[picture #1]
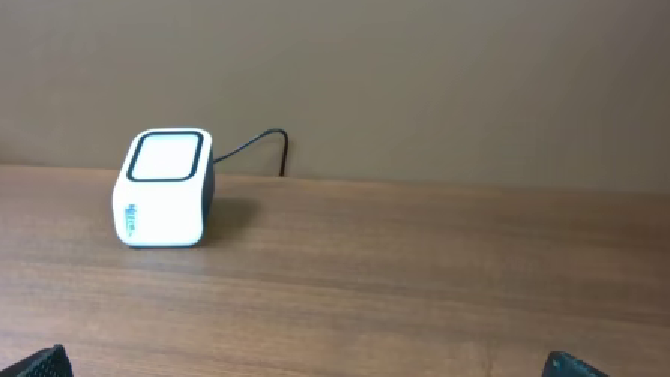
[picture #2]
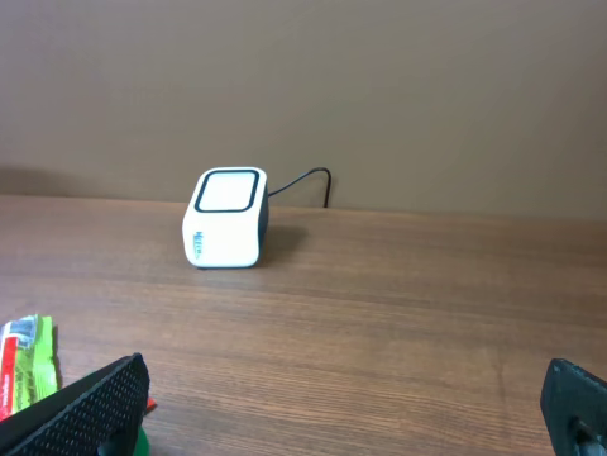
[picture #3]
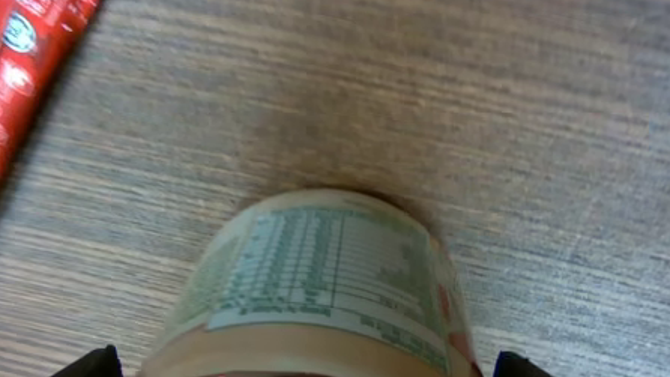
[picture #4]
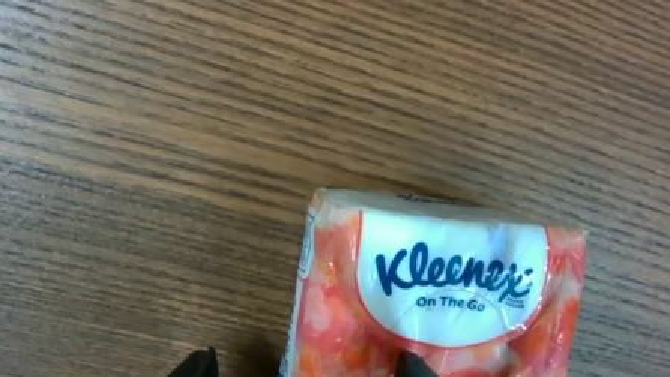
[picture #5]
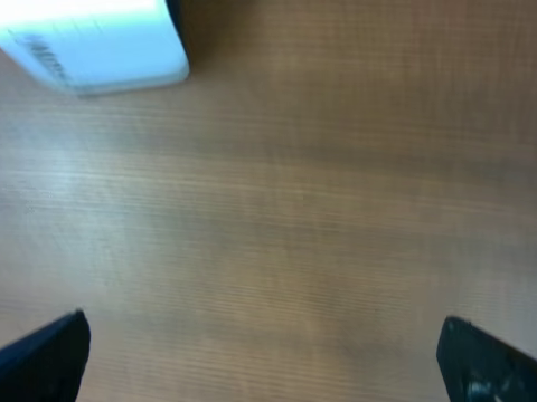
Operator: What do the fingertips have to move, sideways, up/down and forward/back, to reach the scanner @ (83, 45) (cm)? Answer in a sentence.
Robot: 9.0 cm left, 6.7 cm up and 12.2 cm forward to get there.
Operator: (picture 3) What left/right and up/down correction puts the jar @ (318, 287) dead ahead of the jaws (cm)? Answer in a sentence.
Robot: Move 0.2 cm right and 2.5 cm up to align with the jar @ (318, 287).
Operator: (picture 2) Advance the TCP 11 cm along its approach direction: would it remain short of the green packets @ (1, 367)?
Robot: Yes
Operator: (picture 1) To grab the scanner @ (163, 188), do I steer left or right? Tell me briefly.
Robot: Left, I think.
